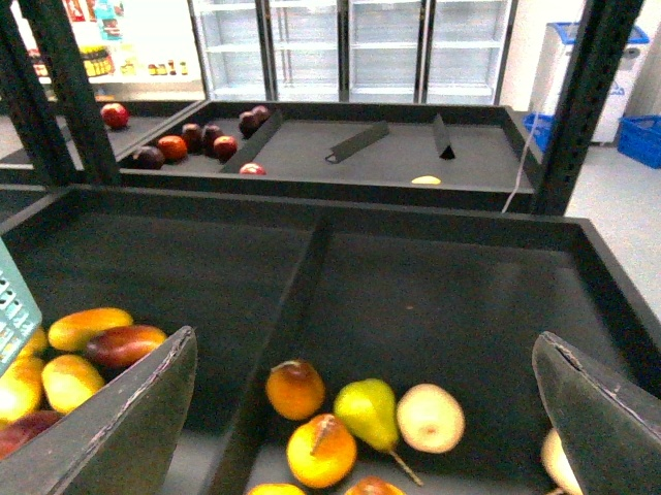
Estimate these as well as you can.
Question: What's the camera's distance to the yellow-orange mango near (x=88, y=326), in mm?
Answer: 637 mm.

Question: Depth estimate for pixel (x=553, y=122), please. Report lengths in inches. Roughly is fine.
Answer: 31 in.

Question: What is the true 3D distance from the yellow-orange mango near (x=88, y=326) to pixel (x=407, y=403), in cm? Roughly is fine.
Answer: 50 cm.

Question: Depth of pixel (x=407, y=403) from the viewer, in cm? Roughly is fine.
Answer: 51 cm.

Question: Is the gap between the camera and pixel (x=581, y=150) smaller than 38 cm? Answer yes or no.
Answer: No.

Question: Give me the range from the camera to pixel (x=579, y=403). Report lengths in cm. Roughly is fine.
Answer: 8 cm.

